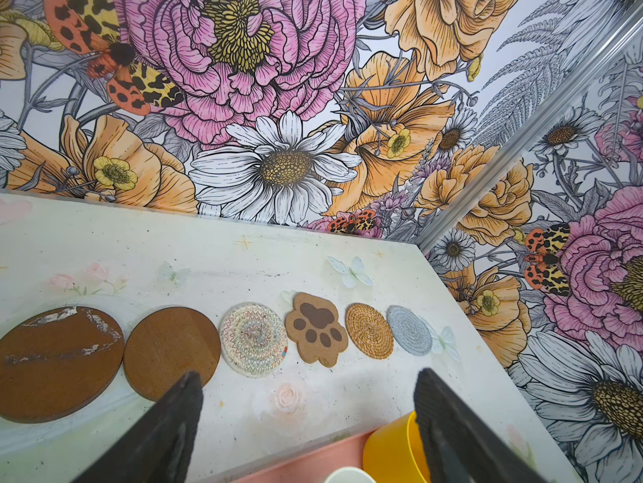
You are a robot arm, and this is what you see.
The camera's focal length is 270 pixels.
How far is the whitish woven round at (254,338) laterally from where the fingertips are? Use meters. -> 0.079 m left
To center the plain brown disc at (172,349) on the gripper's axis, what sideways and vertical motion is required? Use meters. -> 0.166 m left; 0.182 m down
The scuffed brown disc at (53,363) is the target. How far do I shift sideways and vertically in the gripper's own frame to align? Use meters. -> 0.258 m left; 0.147 m down
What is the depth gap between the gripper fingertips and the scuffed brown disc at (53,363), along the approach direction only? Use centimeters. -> 13.2 cm
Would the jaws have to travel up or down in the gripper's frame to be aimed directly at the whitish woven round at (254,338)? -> down
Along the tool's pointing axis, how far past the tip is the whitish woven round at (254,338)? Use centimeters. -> 23.1 cm
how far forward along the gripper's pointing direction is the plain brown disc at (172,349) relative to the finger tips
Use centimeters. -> 17.9 cm
